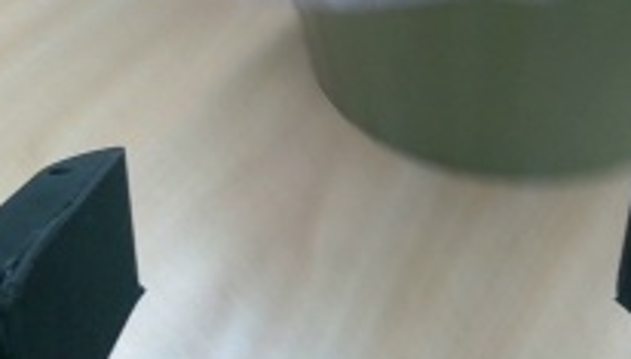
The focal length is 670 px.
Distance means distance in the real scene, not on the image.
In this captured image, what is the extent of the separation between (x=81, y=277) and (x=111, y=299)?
0.010m

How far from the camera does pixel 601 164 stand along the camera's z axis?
0.210 meters

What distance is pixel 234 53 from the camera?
27.2 centimetres

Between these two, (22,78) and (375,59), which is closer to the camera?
(375,59)

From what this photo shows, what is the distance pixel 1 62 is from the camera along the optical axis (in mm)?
287

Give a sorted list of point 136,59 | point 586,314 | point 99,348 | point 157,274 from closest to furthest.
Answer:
point 99,348 → point 586,314 → point 157,274 → point 136,59

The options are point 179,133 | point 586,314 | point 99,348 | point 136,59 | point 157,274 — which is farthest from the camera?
point 136,59

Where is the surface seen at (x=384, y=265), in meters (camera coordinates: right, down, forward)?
(0.021, 0.026, 0.204)

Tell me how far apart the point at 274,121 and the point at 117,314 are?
0.528ft

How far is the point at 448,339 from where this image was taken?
0.187 metres

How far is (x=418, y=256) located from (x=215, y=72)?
0.115 metres

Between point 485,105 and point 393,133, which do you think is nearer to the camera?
point 485,105

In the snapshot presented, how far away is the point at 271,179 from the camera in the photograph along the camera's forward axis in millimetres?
229

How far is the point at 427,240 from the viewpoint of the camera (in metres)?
0.207

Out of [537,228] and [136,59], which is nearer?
[537,228]

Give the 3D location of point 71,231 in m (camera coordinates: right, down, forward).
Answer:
(-0.028, 0.006, 0.077)

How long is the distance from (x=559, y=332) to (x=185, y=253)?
11.6 cm

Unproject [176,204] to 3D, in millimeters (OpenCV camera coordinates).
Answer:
(-48, 8, 227)

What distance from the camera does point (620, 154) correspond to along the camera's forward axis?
0.680 feet

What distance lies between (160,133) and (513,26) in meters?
0.138

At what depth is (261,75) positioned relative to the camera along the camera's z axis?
262 millimetres

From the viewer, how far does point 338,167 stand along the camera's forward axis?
22.9 centimetres

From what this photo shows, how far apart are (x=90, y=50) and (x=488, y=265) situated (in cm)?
18.9
